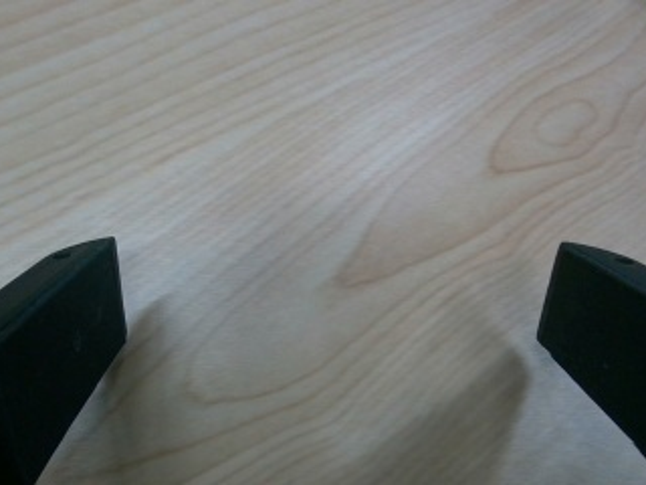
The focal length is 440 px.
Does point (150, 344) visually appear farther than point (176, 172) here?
No

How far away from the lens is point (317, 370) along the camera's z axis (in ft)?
0.324

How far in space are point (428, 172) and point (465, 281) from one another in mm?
33

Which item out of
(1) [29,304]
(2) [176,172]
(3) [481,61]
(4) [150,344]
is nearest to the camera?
(1) [29,304]

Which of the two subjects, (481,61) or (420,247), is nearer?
(420,247)

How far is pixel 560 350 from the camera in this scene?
0.087 meters

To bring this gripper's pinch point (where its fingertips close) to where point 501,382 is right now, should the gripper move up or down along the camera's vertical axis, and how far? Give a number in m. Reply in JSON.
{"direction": "down", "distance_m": 0.024}

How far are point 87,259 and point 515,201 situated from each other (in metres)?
0.108

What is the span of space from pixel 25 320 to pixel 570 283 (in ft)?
0.297

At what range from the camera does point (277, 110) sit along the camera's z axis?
0.427 ft

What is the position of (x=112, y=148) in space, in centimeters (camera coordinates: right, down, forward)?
(-5.9, -2.6, 11.9)

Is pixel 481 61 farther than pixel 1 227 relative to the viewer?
Yes

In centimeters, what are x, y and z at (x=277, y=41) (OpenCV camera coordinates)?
(-1.5, -6.6, 14.3)

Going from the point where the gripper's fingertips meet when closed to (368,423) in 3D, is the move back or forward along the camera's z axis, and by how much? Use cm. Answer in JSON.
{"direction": "back", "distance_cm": 1.9}

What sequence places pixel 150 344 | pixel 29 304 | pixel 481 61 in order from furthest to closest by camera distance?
pixel 481 61 > pixel 150 344 > pixel 29 304

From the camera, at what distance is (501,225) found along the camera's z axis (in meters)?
0.120

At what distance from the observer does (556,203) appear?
0.412 feet

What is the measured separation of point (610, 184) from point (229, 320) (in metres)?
0.113

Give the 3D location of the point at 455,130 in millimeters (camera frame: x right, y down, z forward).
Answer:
(39, -33, 133)

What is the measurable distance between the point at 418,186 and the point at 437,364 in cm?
4.8

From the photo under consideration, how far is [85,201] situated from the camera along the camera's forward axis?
0.363 ft

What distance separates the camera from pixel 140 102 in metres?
0.127

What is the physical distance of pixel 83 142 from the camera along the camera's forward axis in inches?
4.67

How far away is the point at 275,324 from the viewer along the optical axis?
102 millimetres

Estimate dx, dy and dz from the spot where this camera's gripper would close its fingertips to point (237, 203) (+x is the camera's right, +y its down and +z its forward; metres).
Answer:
(-0.024, -0.018, 0.001)

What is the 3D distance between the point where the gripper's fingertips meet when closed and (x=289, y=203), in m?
0.021

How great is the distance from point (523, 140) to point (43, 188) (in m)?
0.137
